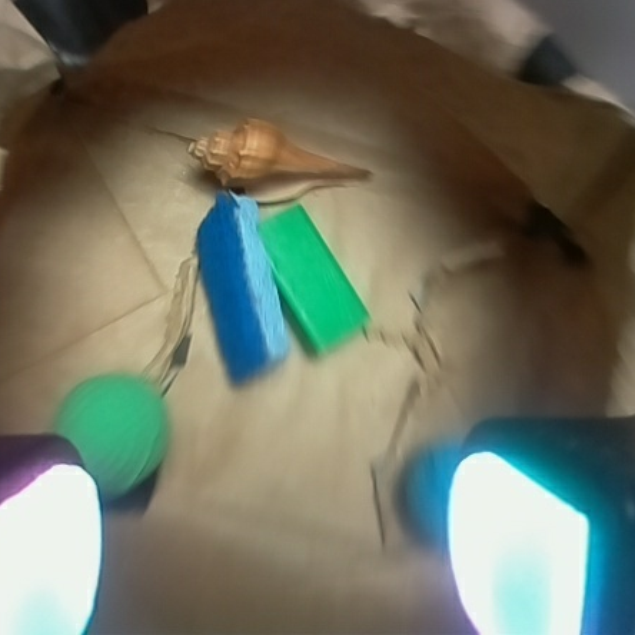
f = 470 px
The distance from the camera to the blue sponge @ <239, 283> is 0.189 m.
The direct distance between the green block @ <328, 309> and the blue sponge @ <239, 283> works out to 0.043 m.
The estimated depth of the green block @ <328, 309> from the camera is 0.207 m.
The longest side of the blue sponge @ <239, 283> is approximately 0.075 m.
